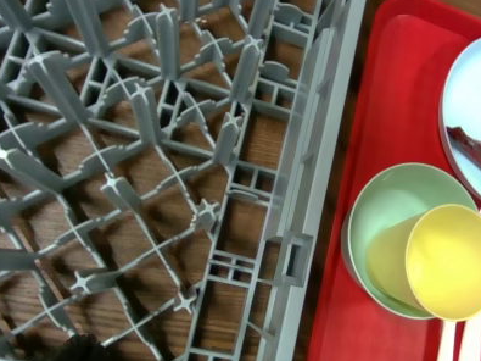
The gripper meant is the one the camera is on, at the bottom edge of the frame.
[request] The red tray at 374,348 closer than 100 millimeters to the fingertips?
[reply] no
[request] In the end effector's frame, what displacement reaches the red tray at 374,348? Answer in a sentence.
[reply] Move 65 millimeters to the right, 174 millimeters down and 179 millimeters forward.
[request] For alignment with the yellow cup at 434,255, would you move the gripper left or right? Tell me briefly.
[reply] My answer: right.
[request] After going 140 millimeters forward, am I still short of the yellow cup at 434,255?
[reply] yes
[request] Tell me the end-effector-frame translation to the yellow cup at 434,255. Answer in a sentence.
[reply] Go 111 millimeters to the right, 99 millimeters down and 205 millimeters forward.
